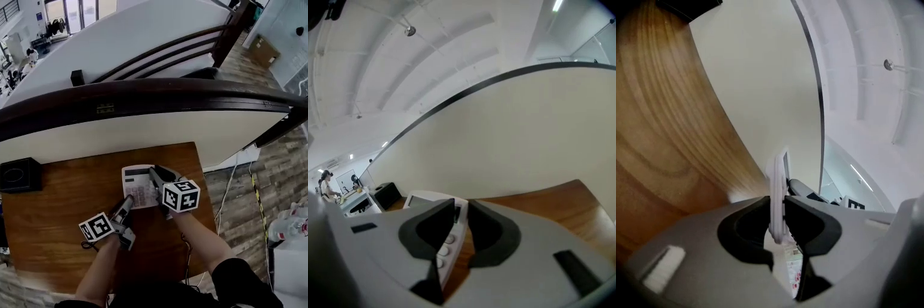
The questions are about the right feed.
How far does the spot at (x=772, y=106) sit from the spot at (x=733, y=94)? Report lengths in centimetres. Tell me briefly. I'd say 10.0 centimetres.
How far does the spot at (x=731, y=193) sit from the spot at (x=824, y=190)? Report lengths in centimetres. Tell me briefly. I'd say 370.5 centimetres.
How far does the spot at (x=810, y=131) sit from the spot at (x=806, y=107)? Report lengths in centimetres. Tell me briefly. I'd say 7.7 centimetres.
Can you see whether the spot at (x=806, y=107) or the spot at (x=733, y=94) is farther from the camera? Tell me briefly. That would be the spot at (x=806, y=107).
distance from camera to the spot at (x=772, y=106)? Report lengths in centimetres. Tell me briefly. About 21.5 centimetres.
